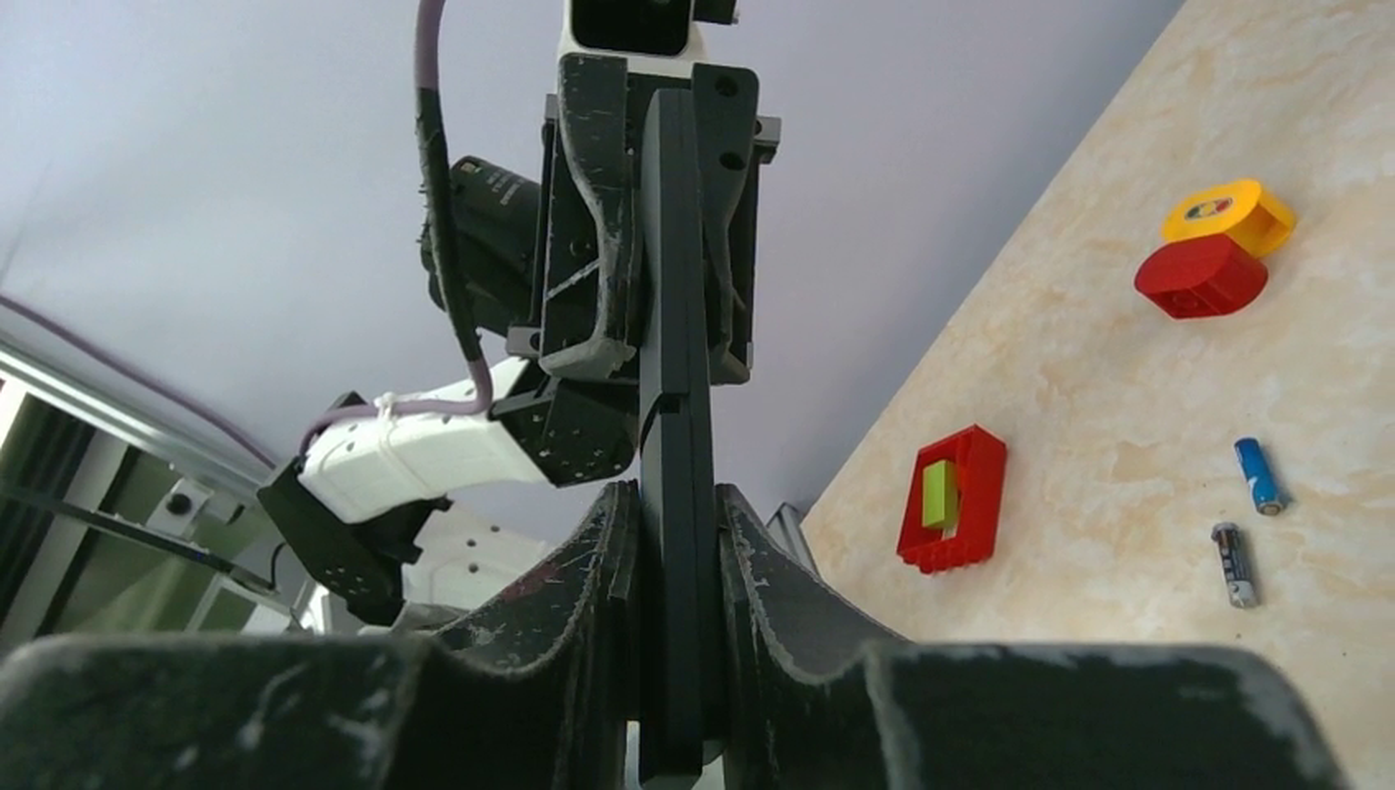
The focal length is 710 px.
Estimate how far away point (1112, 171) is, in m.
0.61
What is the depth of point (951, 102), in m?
0.73
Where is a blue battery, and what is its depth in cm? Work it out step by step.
Position in the image: (1265, 494)
Edges: (1243, 438), (1274, 514)
Apparent size = sqrt((1274 - 1243)^2 + (514 - 438)^2) = 82 px
Real size: about 4.2 cm
Depth = focal length * real size / apparent size = 710 * 4.2 / 82 = 36.4 cm
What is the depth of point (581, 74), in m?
0.22
